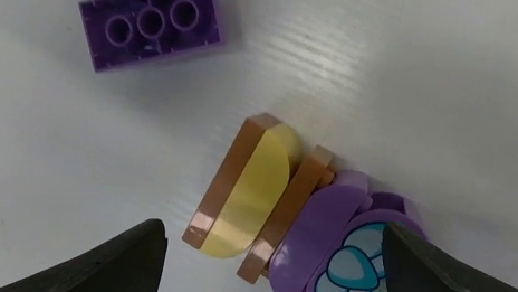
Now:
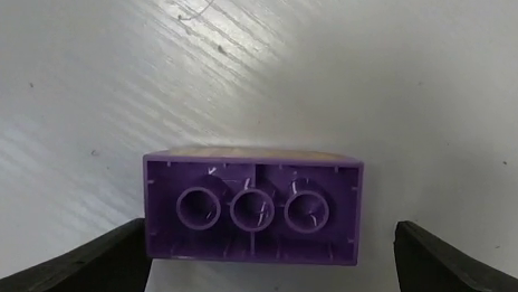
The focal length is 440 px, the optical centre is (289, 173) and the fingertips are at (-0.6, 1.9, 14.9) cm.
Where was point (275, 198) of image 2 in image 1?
[164, 11]
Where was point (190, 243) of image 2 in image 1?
[119, 56]
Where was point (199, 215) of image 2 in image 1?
[121, 36]
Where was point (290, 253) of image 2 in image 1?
[180, 46]
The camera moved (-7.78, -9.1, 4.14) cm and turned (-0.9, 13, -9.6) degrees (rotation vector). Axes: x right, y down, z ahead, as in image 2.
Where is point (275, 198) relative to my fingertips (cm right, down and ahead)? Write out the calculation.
In image 1: (164, 11)
Lens distortion: small
With the camera's turn undone = (164, 11) rotated by (0.9, -13, 9.6) degrees = (80, -41)
Parallax in y = -41 - 198 = -239 px
Pixels from centre = -41 - 173 = -214 px
Depth = (focal length * move down - pixels from centre * move ahead) / parallax = (440 * (-9.1) - (-214) * 4.14) / (-239) = (-4004 - (-885.96)) / (-239) = -3118.04 / (-239) = 13.0 cm
Right of the camera = (x - centre x) * depth / focal length = (275 - 289) * 13.0 / 440 = -0.4 cm
Down from the camera = (y - centre y) * depth / focal length = (198 - 173) * 13.0 / 440 = 0.7 cm
Offset = (right, down, depth) - fingertips = (-0.4, 0.7, 13.0) - (-0.6, 1.9, 14.9) = (0.2, -1.2, -1.9) cm
Between the fingers? no
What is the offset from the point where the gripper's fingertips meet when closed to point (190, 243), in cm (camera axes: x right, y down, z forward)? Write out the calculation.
In image 1: (119, 56)
Lens distortion: small
With the camera's turn undone = (119, 56) rotated by (0.9, -13, 9.6) degrees = (17, -5)
Parallax in y = -5 - 243 = -248 px
Pixels from centre = -5 - 173 = -178 px
Depth = (focal length * move down - pixels from centre * move ahead) / parallax = (440 * (-9.1) - (-178) * 4.14) / (-248) = (-4004 - (-736.92)) / (-248) = -3267.08 / (-248) = 13.2 cm
Right of the camera = (x - centre x) * depth / focal length = (190 - 289) * 13.2 / 440 = -3.0 cm
Down from the camera = (y - centre y) * depth / focal length = (243 - 173) * 13.2 / 440 = 2.1 cm
Offset = (right, down, depth) - fingertips = (-3.0, 2.1, 13.2) - (-0.6, 1.9, 14.9) = (-2.4, 0.2, -1.7) cm
Between the fingers? maybe
